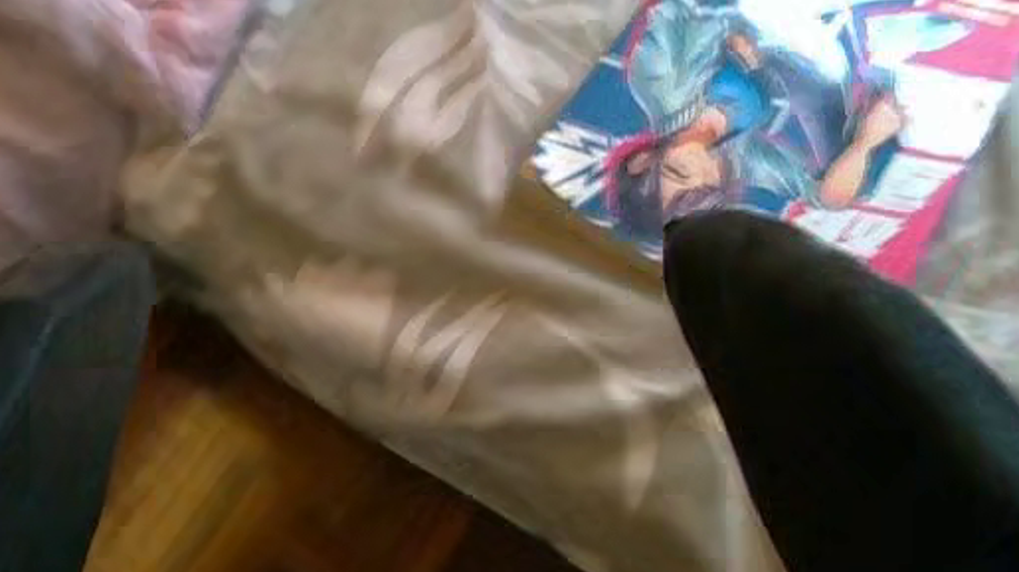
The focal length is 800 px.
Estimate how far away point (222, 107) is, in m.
0.324
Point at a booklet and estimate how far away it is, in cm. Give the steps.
Location: (806, 72)
Edges: (639, 12), (955, 189)
Apparent size = √((955 - 639)² + (189 - 12)²) = 362 px
Real size ≈ 13.2 cm
Depth = focal length × real size / apparent size = 800 × 13.2 / 362 = 29.2 cm
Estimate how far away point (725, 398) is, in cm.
9.2
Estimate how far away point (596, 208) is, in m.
0.287
